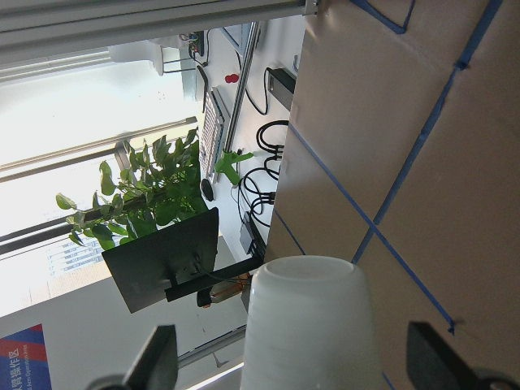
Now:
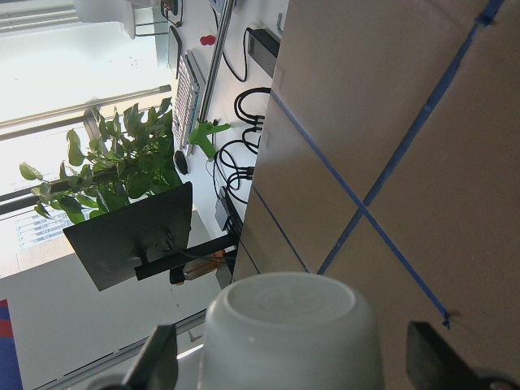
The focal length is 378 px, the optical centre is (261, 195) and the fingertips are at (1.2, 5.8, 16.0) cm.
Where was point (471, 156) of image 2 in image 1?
[461, 177]
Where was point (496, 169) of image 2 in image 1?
[482, 188]
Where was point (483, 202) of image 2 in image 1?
[474, 217]
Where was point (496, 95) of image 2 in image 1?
[475, 126]
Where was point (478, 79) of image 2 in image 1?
[460, 113]
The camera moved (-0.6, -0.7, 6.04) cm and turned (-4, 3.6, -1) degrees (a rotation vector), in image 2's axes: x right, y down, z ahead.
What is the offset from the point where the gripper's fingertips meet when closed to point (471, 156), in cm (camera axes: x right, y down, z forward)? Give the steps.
In image 1: (461, 177)
Lens distortion: small
With the camera's turn undone = (461, 177) rotated by (4, -3.6, 1) degrees = (433, 155)
Parallax in x = 433 - 471 = -38 px
Pixels from centre = 433 - 261 = 172 px
Depth = (focal length · move right - pixels from centre · move ahead) / parallax = (378 · (-0.6) - 172 · 6.04) / (-38) = (-226.8 - 1038.88) / (-38) = -1265.68 / (-38) = 33.3 cm
Right of the camera = (x - centre x) · depth / focal length = (471 - 261) · 33.3 / 378 = 18.5 cm
Down from the camera = (y - centre y) · depth / focal length = (156 - 195) · 33.3 / 378 = -3.4 cm
From the fingertips = (right, down, depth) - fingertips = (18.5, -3.4, 33.3) - (1.2, 5.8, 16.0) = (17.3, -9.2, 17.3) cm
Between the fingers? no
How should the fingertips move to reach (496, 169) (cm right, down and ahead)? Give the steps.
In image 1: (482, 188)
Lens distortion: small
With the camera's turn undone = (482, 188) rotated by (4, -3.6, 1) degrees = (452, 166)
Parallax in x = 452 - 496 = -44 px
Pixels from centre = 452 - 261 = 191 px
Depth = (focal length · move right - pixels from centre · move ahead) / parallax = (378 · (-0.6) - 191 · 6.04) / (-44) = (-226.8 - 1153.64) / (-44) = -1380.44 / (-44) = 31.4 cm
Right of the camera = (x - centre x) · depth / focal length = (496 - 261) · 31.4 / 378 = 19.5 cm
Down from the camera = (y - centre y) · depth / focal length = (169 - 195) · 31.4 / 378 = -2.2 cm
From the fingertips = (right, down, depth) - fingertips = (19.5, -2.2, 31.4) - (1.2, 5.8, 16.0) = (18.3, -8.0, 15.4) cm
Between the fingers? no
